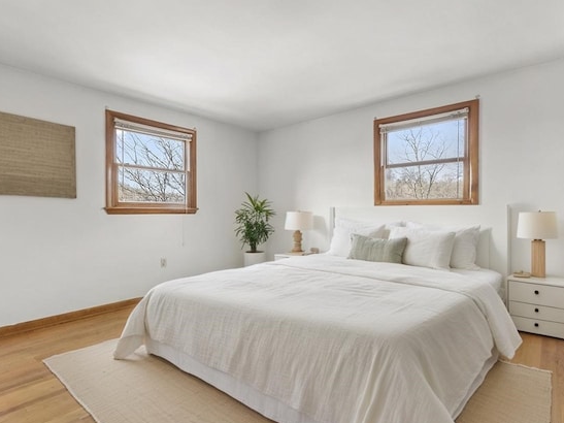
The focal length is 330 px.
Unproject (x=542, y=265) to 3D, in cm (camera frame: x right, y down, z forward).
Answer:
(232, 48, 284)

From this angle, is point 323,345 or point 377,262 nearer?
point 323,345

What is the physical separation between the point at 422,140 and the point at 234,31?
2.46 metres

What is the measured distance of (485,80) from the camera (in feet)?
10.7

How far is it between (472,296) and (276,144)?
3.86m

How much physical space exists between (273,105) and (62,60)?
2231 mm

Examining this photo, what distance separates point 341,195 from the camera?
445 centimetres

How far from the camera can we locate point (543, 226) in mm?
2730

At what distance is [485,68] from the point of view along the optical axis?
121 inches

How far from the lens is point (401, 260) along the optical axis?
10.2ft

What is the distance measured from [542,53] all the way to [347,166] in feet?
7.40

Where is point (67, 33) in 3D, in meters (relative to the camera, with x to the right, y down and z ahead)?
(-1.62, -1.35, 2.51)

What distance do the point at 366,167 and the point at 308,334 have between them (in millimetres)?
3036

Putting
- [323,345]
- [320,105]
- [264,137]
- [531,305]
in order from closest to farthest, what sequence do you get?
[323,345], [531,305], [320,105], [264,137]

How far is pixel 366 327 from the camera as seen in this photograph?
1.47 metres

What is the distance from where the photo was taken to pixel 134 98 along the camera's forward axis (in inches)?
155

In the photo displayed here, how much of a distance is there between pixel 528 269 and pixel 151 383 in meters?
3.37

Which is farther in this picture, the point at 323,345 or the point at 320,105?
the point at 320,105

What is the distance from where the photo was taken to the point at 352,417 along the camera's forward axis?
4.41ft

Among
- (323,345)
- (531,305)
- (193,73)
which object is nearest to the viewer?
(323,345)

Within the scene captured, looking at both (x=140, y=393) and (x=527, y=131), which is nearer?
(x=140, y=393)

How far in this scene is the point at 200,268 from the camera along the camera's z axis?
4.66 m

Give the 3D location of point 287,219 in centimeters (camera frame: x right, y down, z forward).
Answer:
(8, 11, 457)
